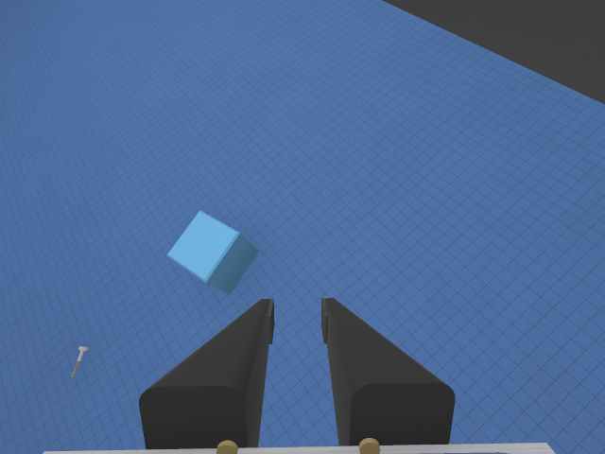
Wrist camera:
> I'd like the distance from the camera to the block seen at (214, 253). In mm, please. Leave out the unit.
235
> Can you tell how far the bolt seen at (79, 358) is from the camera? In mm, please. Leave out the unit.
269
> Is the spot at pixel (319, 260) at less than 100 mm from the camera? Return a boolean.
False
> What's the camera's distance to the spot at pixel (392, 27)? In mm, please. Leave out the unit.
345
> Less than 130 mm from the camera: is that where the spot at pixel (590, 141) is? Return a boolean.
False
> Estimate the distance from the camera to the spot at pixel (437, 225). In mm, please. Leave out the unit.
248
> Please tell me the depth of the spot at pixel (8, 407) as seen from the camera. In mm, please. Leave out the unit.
272
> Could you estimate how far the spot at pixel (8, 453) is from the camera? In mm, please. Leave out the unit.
256
